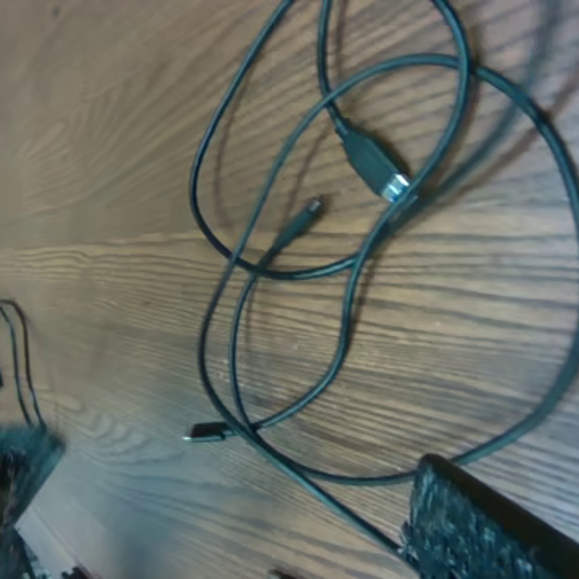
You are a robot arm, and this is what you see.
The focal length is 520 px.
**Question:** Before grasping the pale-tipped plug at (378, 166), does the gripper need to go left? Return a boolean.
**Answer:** False

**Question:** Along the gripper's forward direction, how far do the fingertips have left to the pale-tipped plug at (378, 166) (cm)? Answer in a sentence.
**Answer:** In the pointing direction, the distance still to close between the jaws and the pale-tipped plug at (378, 166) is 16 cm.

